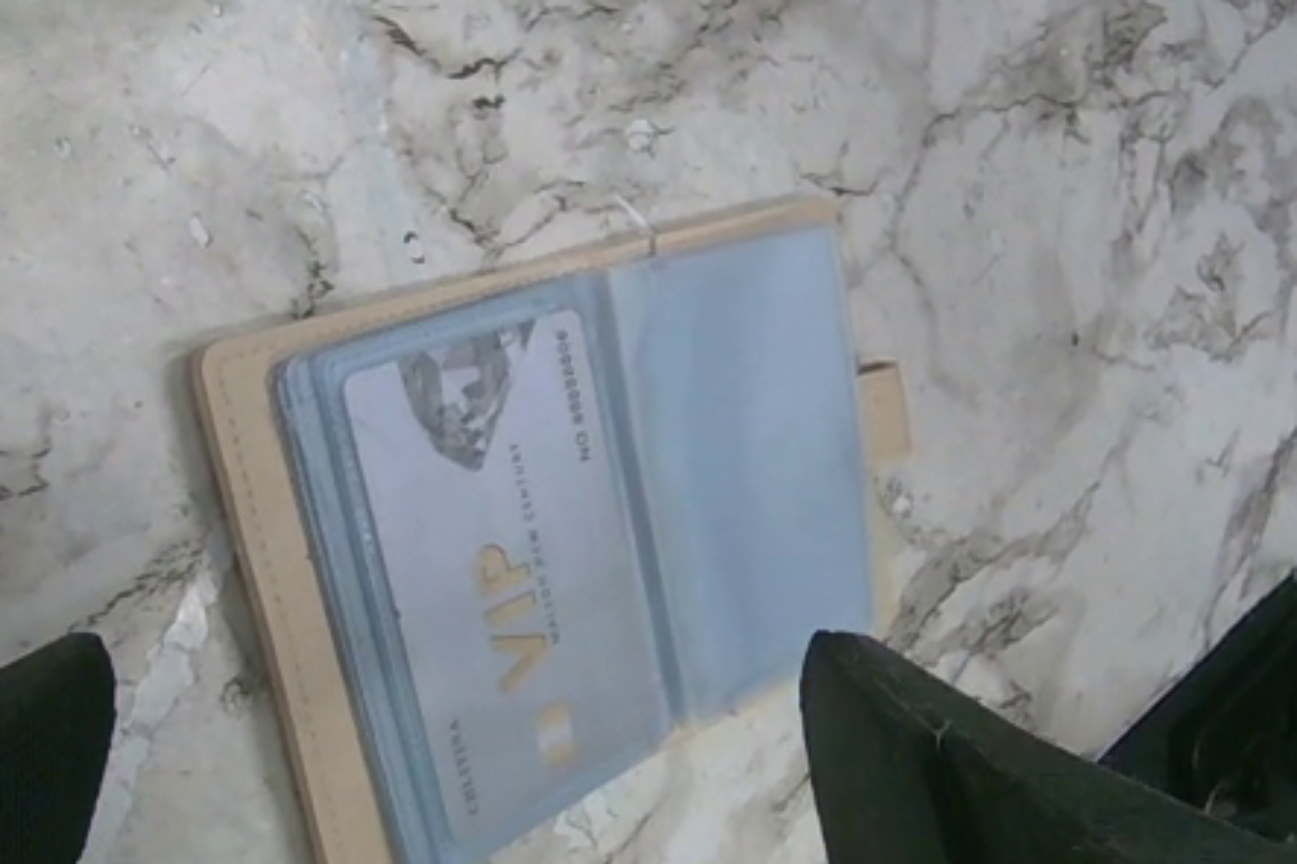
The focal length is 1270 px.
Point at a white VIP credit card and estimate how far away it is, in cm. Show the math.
Position in the image: (484, 443)
Edges: (458, 340), (570, 804)
Span in the image = √((570 − 458)² + (804 − 340)²) = 477 px
True span ≈ 9.0 cm
Depth = focal length × true span ÷ span in the image = 1270 × 9.0 ÷ 477 = 24.0 cm
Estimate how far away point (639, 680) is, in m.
0.251
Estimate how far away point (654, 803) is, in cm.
27.0
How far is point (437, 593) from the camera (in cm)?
21.9
